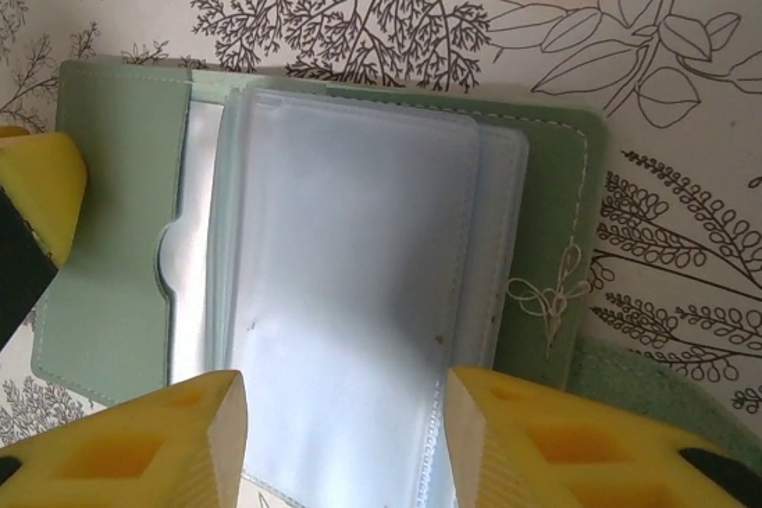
<question>how far in front of the tool tip is the grey-green folding wallet at (x=104, y=315), along the approach</question>
<answer>7.1 centimetres</answer>
<question>Tell me whether the grey-green folding wallet at (x=104, y=315) is left or right of the end effector.</question>
<answer>left</answer>
